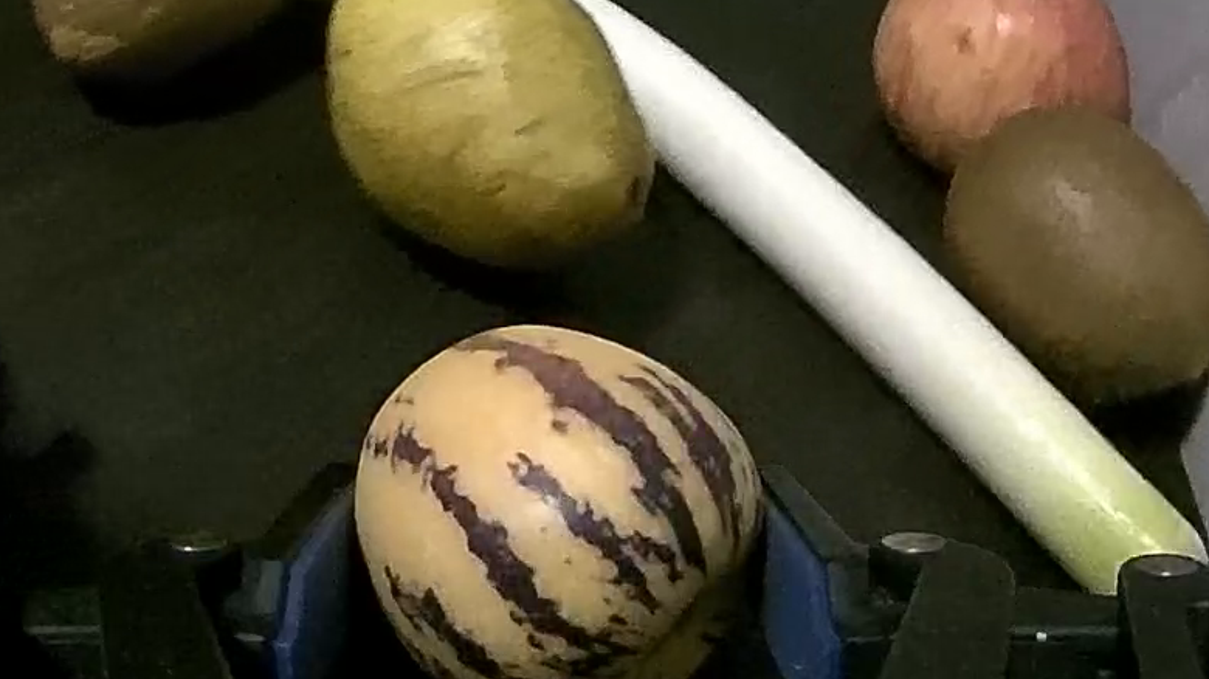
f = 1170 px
Let's figure out how wide the striped cream melon is. [inches] Write numbers in words. Two inches.
What's the depth to the striped cream melon? [inches] Write numbers in words. Four inches.
